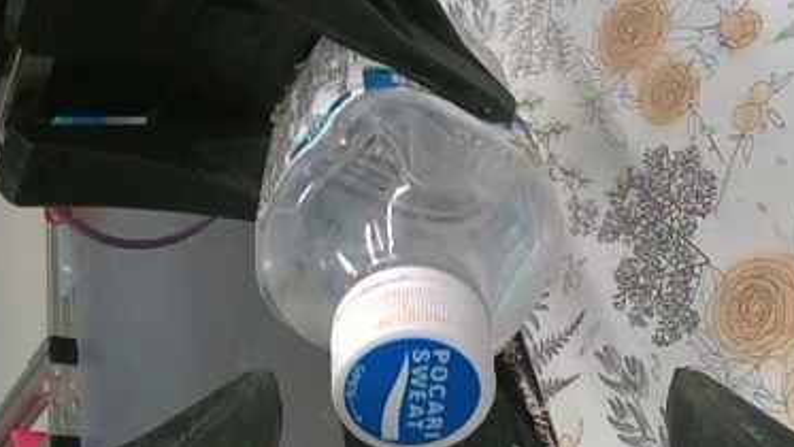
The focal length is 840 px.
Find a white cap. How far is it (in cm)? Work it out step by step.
Pixel: (411, 371)
Edges: (333, 364), (493, 356)
Size in pixels = √((493 - 333)² + (364 - 356)²) = 160 px
Physical size ≈ 2.8 cm
Distance from the camera = focal length × physical size / size in pixels = 840 × 2.8 / 160 = 14.7 cm
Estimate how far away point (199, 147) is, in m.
0.25
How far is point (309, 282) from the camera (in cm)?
18.4
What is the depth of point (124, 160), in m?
0.23
